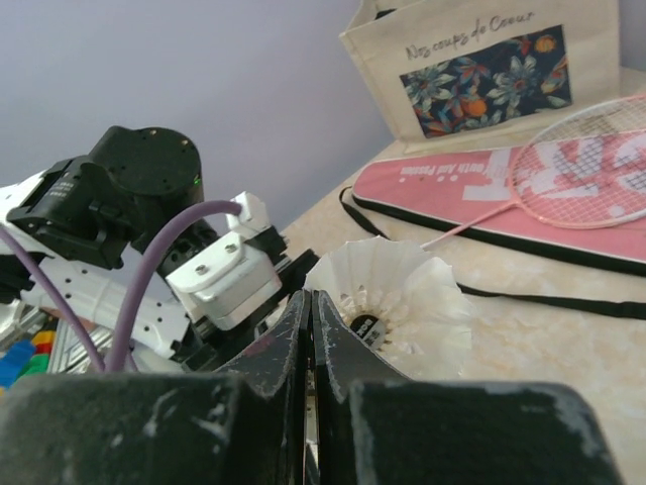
What distance separates the spot at pixel (131,112) from the camera?
=> 65.0 cm.
From the spot at pixel (114,38), how far is the spot at pixel (602,221)?
=> 71.2 cm.
What's the straight distance from the spot at pixel (36,78) over to the spot at pixel (356,289)?
=> 64.9 cm.
What's the distance from my viewpoint to the spot at pixel (356,289)?
=> 17.6 cm.
Which is nearer to us in this shot, the spot at pixel (602,221) or the spot at pixel (36,78)?
=> The spot at pixel (602,221).
depth from camera for the spot at pixel (637,125)
=> 51.7 cm.
